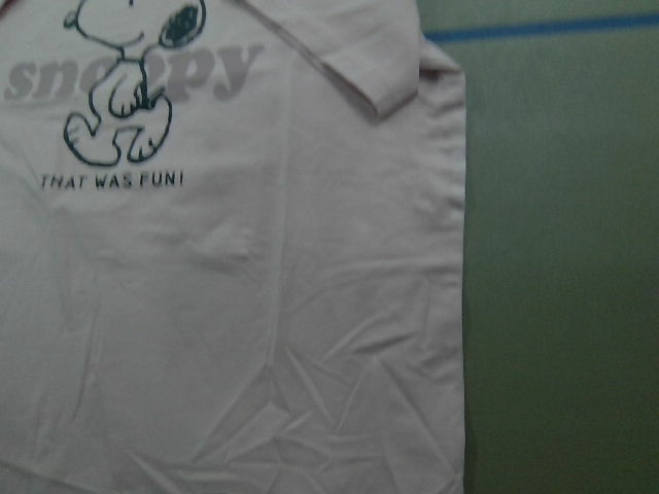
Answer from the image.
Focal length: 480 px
- Is point x=348, y=139 in excess of 6in from the lens?
A) No
B) Yes
- B
- From where this photo was taken, how far away is point x=298, y=452?
A) 6.8in
B) 17.4in
C) 27.9in
D) 10.9in
- D
- Quick one: depth of point x=184, y=175?
A) 6.7in
B) 47.0in
C) 12.9in
D) 24.6in
- C
- Compute the depth of point x=286, y=202 in camera coordinates.
A) 17.4in
B) 12.2in
C) 24.9in
- B
